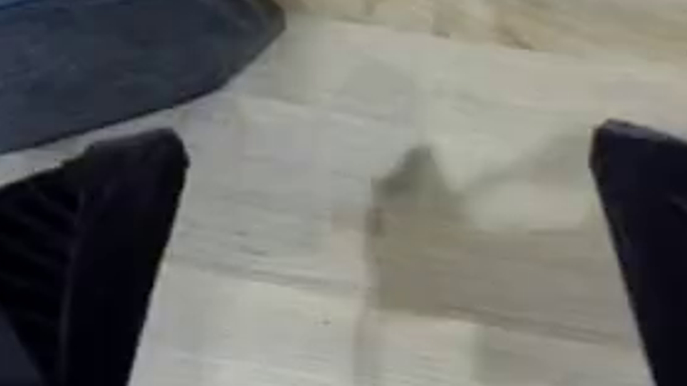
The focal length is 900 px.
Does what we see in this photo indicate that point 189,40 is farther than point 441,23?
No

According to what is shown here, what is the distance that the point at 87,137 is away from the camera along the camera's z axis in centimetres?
47.2

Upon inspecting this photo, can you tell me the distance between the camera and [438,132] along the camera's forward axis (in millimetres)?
452

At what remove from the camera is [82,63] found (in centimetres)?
42.1

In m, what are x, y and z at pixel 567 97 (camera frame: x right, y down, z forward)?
(0.111, -0.047, 0.443)

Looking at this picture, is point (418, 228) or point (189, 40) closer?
point (189, 40)

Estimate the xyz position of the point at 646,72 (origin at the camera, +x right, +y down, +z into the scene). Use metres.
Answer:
(0.150, -0.059, 0.438)

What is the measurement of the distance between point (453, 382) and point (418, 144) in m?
0.116

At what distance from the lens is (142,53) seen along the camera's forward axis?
421 mm

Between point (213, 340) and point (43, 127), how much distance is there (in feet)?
0.445

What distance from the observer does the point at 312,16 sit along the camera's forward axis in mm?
461

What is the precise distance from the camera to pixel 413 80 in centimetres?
45.4

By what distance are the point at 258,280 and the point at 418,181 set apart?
0.095m

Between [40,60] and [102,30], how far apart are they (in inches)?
1.39

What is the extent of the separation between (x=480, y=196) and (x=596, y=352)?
0.092m

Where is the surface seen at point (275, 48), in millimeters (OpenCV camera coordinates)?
(-35, -75, 464)

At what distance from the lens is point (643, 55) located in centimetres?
43.8

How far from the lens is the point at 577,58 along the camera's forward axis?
44.2cm

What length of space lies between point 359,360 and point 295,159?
104 mm

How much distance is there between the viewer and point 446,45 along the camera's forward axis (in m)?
0.451

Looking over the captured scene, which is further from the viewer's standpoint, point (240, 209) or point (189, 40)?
point (240, 209)
